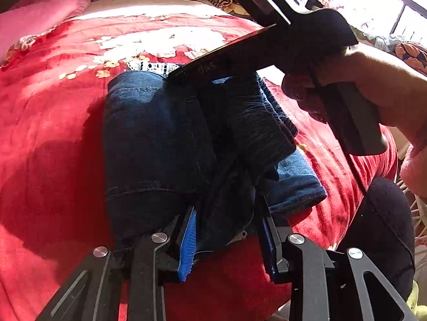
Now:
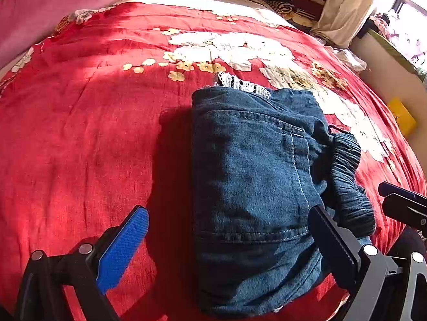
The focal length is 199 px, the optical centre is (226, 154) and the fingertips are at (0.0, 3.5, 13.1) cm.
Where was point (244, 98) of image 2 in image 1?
[146, 77]
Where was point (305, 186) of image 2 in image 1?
[200, 137]
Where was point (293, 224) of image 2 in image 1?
[187, 173]
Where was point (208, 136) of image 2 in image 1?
[112, 109]
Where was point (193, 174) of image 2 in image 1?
[104, 146]
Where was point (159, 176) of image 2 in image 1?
[83, 155]
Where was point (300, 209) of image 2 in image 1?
[193, 157]
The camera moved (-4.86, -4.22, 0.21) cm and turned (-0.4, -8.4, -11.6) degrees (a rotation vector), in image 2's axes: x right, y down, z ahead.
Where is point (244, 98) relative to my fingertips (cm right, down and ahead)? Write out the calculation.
Same point in image 1: (146, 77)
Lens distortion: too large to triangulate
Depth by eye ≈ 17.5 cm
Right of the camera = (x - centre x) · depth / focal length = (244 - 226) · 17.5 / 199 = 1.6 cm
Down from the camera = (y - centre y) · depth / focal length = (98 - 154) · 17.5 / 199 = -4.9 cm
Offset = (right, down, depth) - fingertips = (1.6, -4.9, 17.5) - (0.0, 3.5, 13.1) = (1.6, -8.4, 4.4) cm
Between the fingers? no
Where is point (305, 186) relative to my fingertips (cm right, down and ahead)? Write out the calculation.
Same point in image 1: (200, 137)
Lens distortion: too large to triangulate
Depth by eye ≈ 14.0 cm
Right of the camera ≈ 6.0 cm
Down from the camera ≈ 2.4 cm
Offset = (right, down, depth) - fingertips = (6.0, 2.4, 14.0) - (0.0, 3.5, 13.1) = (6.0, -1.1, 0.9) cm
Between the fingers? no
